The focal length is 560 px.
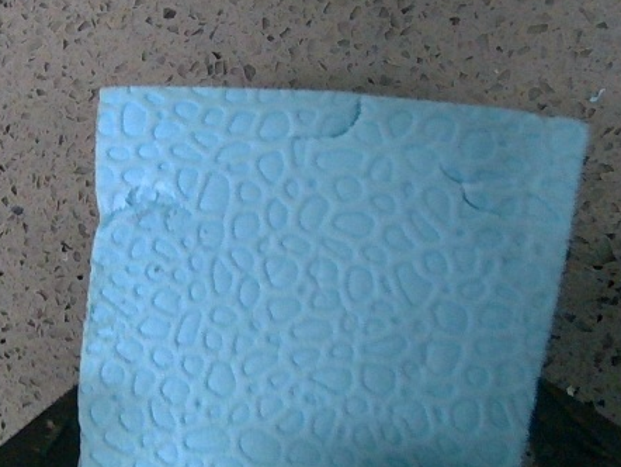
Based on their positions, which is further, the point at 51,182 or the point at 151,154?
the point at 51,182

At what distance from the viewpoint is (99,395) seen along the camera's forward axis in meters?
0.070

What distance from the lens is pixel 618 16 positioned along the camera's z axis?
0.121 meters

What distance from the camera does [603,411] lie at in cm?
12.1

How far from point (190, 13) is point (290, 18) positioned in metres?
0.023

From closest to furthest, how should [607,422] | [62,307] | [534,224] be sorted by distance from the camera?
[534,224] → [607,422] → [62,307]

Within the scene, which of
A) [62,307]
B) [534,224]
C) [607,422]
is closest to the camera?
[534,224]

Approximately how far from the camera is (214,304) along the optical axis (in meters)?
0.068

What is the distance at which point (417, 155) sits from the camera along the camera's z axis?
66 millimetres

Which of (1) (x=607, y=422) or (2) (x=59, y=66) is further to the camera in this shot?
(2) (x=59, y=66)

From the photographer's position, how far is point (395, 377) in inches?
2.63

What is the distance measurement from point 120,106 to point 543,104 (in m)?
0.089

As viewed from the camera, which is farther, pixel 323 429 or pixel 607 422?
pixel 607 422

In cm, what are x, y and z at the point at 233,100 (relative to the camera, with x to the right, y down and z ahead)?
(-0.9, -1.6, 6.8)

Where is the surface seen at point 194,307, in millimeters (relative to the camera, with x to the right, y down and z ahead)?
(-15, 9, 69)

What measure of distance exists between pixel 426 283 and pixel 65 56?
4.23 inches

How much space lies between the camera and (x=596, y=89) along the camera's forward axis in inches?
4.76

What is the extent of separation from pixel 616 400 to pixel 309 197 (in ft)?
0.299

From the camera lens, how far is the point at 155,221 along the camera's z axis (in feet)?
0.227

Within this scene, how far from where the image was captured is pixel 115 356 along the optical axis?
7.0cm

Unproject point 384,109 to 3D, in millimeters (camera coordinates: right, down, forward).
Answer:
(8, -14, 67)

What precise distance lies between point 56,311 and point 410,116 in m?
0.101
